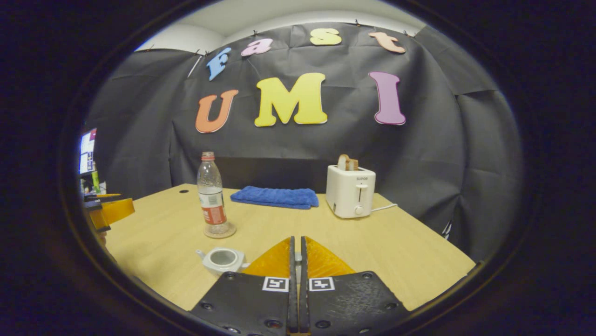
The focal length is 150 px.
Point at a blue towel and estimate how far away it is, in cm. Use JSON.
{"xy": [299, 199], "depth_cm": 63.0}
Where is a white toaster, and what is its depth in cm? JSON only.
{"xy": [350, 183], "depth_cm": 43.6}
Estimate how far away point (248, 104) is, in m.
0.695
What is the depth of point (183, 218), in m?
0.403
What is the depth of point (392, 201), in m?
0.637
